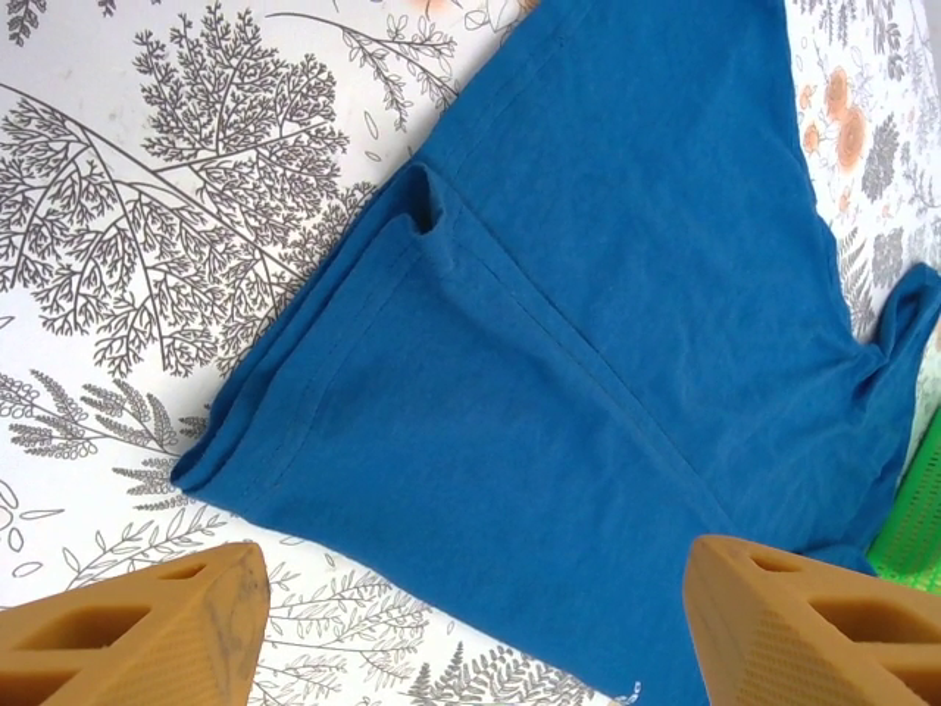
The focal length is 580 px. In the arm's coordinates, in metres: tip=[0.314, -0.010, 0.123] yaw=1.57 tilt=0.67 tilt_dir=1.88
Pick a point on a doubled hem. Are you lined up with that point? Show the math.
Doubled hem: at (309, 368)
Going straight down, the gripper lands at: (267, 403)
Gap right in the image ≈ 0.015 m
Gap up in the image ≈ 0.007 m
Image right, in the arm's axes = (cos(yaw), sin(yaw)) = (cos(1.57), sin(1.57)) = (0.001, 1.000)
Image up, in the arm's axes = (-sin(yaw), cos(yaw)) = (-1.000, 0.001)
Move = gap right × image right + gap up × image up = 0.015 × (0.001, 1.000) + 0.007 × (-1.000, 0.001) = (-0.007, 0.015) m
Goal = tip + move = (0.314, -0.010) + (-0.007, 0.015) = (0.307, 0.005) m
Length of the move = √((-0.007)² + 0.015²) = 0.017 m
Lined up (within 0.02 m)? 0.017 < 0.02, so yes
